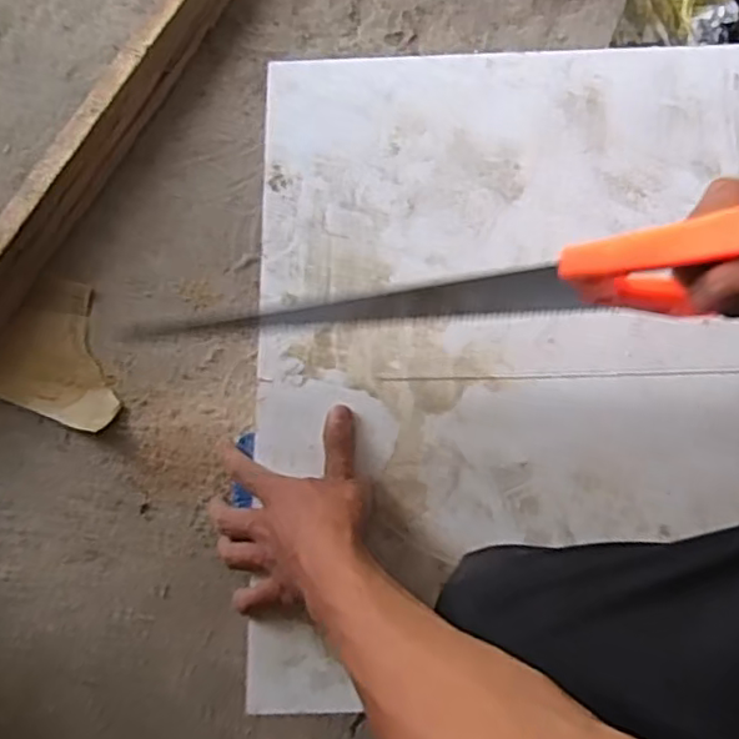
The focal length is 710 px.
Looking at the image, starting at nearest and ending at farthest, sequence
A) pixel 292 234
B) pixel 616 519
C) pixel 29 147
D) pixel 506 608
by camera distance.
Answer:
pixel 506 608
pixel 616 519
pixel 292 234
pixel 29 147

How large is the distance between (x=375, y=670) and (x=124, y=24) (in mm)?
647

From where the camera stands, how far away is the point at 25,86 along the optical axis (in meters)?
0.709

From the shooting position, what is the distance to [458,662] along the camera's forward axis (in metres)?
0.316

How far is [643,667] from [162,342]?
1.548 feet

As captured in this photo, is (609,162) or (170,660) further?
(170,660)

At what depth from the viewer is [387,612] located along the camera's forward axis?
0.356 m

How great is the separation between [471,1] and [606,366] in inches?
15.85

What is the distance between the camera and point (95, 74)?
0.691m

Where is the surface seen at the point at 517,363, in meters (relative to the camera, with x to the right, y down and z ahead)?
(0.113, -0.005, 0.530)

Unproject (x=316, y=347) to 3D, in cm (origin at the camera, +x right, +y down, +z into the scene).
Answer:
(-3.9, -1.9, 55.0)

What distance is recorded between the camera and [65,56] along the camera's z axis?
70.3 centimetres

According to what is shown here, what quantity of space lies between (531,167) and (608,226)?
0.078 m

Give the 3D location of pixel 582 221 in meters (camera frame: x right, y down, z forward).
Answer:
(0.169, -0.117, 0.535)

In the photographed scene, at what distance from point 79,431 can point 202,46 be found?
0.380 meters

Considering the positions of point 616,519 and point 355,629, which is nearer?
point 355,629

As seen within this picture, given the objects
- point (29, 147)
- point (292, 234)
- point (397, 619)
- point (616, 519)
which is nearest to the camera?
point (397, 619)

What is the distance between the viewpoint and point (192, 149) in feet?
2.221

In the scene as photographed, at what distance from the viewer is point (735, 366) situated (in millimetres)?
513

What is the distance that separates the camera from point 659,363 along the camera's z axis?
0.520m

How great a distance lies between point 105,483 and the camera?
0.650m

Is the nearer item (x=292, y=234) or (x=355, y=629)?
(x=355, y=629)

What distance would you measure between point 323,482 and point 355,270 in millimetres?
161
